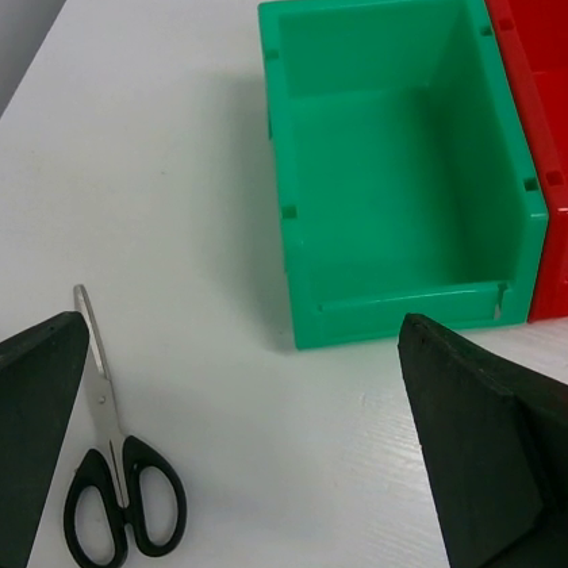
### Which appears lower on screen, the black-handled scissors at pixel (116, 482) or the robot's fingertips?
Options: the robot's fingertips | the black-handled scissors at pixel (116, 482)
the black-handled scissors at pixel (116, 482)

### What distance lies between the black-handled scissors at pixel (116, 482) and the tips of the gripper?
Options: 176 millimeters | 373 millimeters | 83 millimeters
176 millimeters

